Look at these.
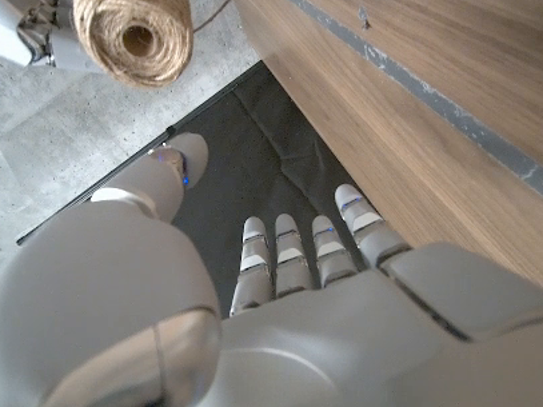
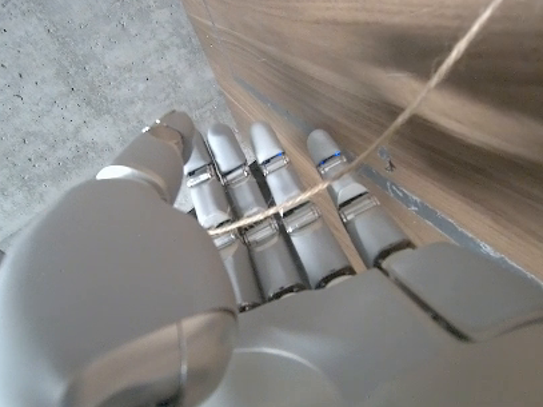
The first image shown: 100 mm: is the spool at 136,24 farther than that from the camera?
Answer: yes
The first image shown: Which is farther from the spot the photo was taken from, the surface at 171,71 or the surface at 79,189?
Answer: the surface at 79,189
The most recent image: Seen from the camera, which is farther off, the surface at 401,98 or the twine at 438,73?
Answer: the surface at 401,98
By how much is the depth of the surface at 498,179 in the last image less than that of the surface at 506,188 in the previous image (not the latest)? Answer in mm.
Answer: 61 mm
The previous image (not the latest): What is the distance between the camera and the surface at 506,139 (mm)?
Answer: 206 mm
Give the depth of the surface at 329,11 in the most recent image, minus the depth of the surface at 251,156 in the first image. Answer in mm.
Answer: -482 mm
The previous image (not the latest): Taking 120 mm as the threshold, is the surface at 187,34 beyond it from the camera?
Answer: yes
